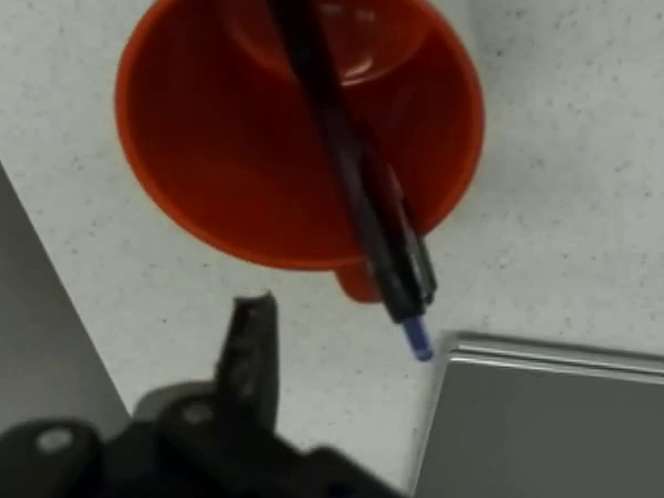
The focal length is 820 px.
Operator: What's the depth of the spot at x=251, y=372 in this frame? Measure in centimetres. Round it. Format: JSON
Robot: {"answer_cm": 13}
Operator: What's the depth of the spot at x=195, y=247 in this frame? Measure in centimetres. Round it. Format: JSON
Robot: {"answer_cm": 34}
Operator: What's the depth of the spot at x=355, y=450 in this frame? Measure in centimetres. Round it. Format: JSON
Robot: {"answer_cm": 41}
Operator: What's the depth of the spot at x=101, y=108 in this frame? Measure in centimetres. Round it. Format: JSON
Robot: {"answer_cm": 30}
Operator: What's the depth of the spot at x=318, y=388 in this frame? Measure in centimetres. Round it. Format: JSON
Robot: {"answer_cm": 39}
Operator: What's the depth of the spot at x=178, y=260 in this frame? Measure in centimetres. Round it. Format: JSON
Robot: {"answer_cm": 34}
